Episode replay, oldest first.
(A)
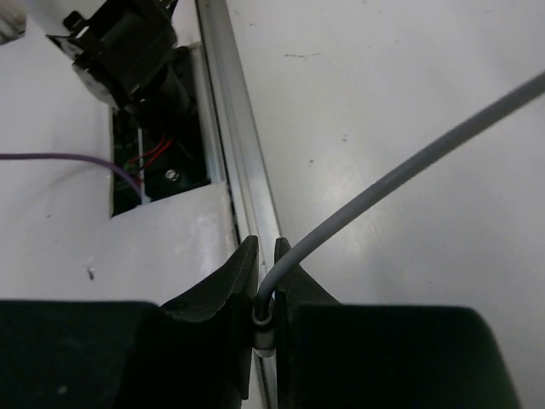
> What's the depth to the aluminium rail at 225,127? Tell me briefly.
It's 367mm away.
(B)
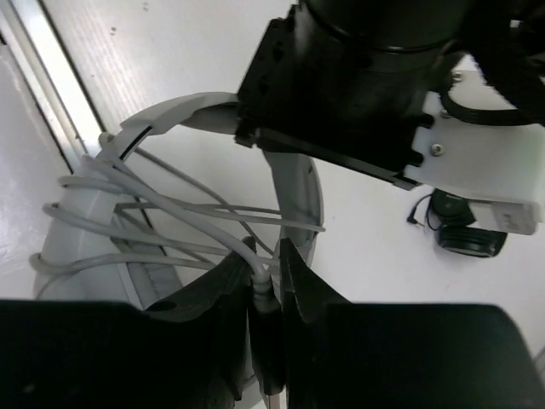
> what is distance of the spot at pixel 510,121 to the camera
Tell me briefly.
138mm, roughly.
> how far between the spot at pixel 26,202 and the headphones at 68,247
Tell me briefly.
Roughly 191mm in a straight line.
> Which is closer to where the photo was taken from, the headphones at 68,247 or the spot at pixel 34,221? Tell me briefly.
I'd say the headphones at 68,247.
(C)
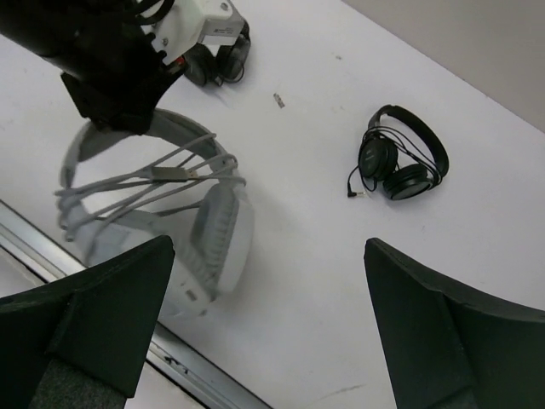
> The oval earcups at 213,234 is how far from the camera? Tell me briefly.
316mm or so.
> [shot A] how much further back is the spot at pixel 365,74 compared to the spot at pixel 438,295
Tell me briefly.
Looks like 95mm.
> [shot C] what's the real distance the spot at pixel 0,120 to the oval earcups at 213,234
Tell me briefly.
Approximately 400mm.
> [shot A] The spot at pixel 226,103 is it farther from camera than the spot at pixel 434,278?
yes
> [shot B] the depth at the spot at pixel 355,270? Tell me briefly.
The spot at pixel 355,270 sits about 433mm away.
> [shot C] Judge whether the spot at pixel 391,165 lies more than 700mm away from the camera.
no
